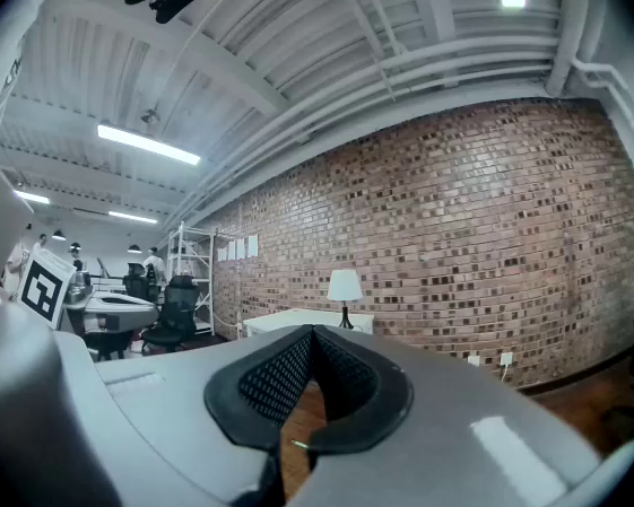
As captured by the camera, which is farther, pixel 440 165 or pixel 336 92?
pixel 336 92

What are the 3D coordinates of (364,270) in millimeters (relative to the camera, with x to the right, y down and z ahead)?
(387, 140, 1371)

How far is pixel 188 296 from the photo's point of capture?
6.136 ft

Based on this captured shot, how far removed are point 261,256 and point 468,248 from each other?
2.066 metres

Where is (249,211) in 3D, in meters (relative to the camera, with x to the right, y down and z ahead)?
(-0.985, -0.601, 2.322)

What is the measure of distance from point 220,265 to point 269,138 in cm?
214.7

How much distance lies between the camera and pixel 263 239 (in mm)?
2083

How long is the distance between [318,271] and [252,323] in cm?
73.9

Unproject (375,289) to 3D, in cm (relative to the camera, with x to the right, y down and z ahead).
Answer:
(46.3, 28.8, 130.6)

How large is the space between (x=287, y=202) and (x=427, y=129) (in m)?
1.602

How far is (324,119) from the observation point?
1.540 m

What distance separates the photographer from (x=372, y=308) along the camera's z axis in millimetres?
1308

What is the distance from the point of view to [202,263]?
3.038m

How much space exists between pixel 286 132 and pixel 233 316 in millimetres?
2556

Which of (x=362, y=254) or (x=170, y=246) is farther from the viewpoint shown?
(x=170, y=246)

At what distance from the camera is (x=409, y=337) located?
1131mm

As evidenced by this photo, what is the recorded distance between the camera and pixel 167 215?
415.1 centimetres

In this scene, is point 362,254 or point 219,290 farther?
point 219,290

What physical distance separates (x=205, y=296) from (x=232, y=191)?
2.028 m

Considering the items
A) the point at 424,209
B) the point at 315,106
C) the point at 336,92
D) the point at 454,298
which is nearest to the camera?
the point at 454,298

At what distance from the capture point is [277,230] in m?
1.956

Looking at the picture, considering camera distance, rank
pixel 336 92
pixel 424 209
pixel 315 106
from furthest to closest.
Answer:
1. pixel 315 106
2. pixel 336 92
3. pixel 424 209

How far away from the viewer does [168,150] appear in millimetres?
1325
